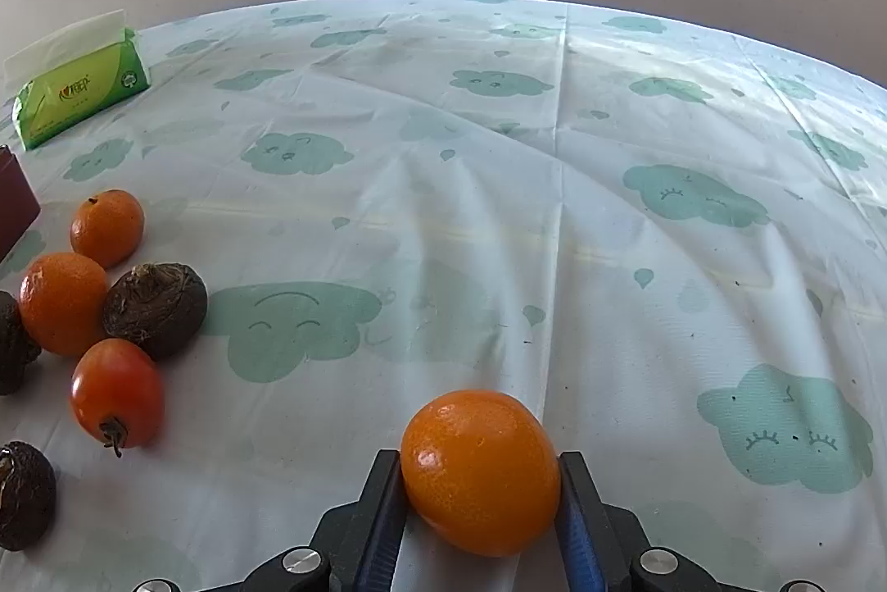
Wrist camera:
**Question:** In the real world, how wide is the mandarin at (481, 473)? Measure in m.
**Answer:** 0.039m

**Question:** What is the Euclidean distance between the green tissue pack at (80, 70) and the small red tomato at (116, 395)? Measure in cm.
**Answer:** 37.9cm

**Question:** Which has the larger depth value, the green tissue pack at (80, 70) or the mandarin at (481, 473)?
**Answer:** The green tissue pack

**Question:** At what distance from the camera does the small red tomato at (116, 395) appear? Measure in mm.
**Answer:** 115mm

